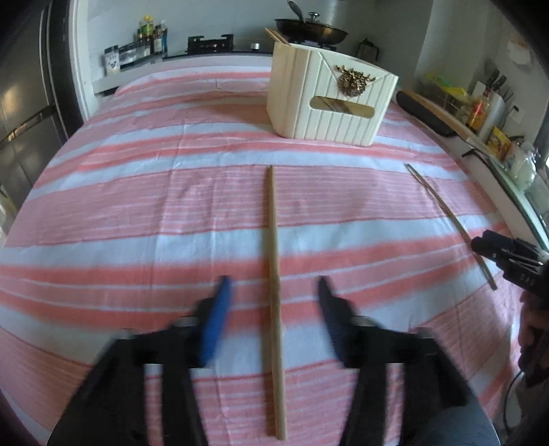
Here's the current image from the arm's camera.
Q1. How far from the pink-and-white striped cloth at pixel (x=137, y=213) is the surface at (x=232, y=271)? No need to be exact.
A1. Around 4 inches.

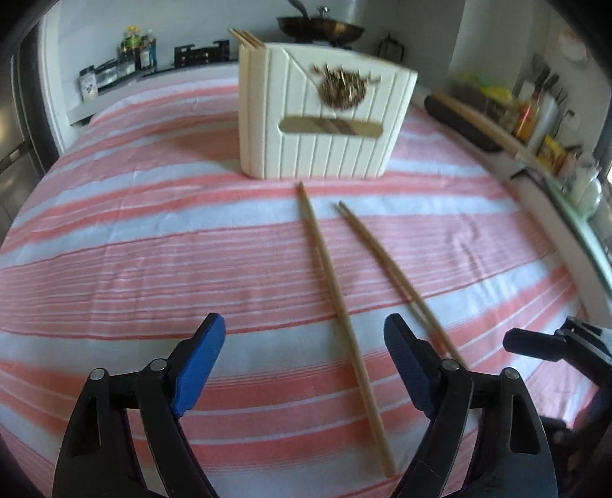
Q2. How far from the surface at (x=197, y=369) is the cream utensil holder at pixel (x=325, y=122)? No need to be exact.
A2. Around 8 inches.

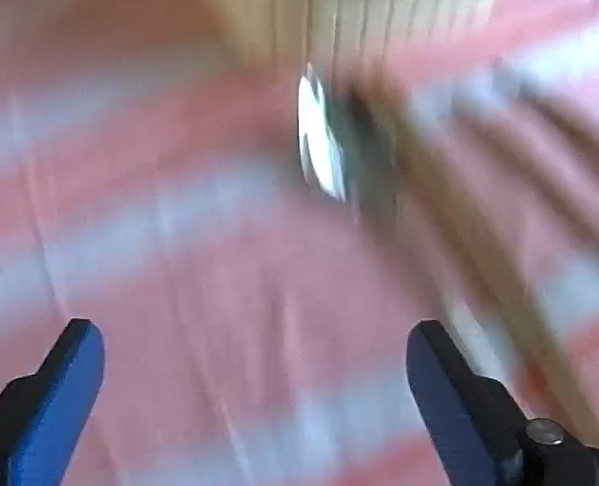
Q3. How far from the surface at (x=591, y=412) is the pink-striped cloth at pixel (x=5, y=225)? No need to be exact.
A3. Around 11 inches.

